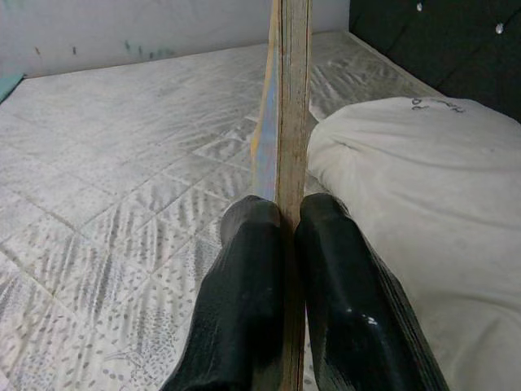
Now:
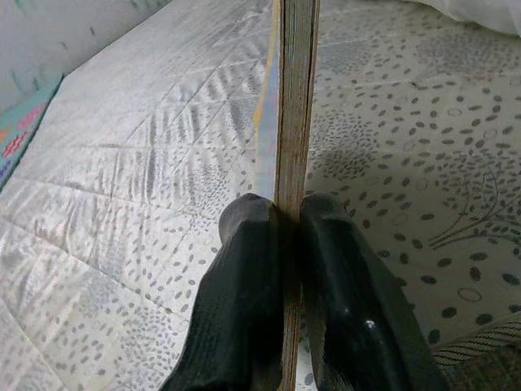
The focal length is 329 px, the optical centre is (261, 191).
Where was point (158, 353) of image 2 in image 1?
out of view
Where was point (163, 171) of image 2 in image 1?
[115, 290]
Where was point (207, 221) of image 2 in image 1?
[148, 380]
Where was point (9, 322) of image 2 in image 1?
out of view
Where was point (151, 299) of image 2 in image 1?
out of view
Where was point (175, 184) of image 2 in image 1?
[124, 315]
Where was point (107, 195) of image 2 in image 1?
[49, 288]
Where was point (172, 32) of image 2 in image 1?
[157, 102]
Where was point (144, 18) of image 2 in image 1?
[132, 60]
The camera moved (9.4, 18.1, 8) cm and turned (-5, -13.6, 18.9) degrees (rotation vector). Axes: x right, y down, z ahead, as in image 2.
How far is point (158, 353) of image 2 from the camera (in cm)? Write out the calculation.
In image 1: out of view, so can't triangulate
Estimated depth ≈ 28.6 cm
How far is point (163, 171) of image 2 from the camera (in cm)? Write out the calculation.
In image 1: (115, 290)
Lens distortion: small
With the camera's turn undone = (115, 290) rotated by (5, 13.6, -18.9) degrees = (233, 281)
Shift in y = 281 − 171 = 110 px
Pixels from centre = 281 − 191 = 90 px
Depth = (focal length × move down − pixels from centre × move ahead) / shift = (329 × 18.1 − 90 × 8) / 110 = (5954.9 − 720) / 110 = 5234.9 / 110 = 47.6 cm
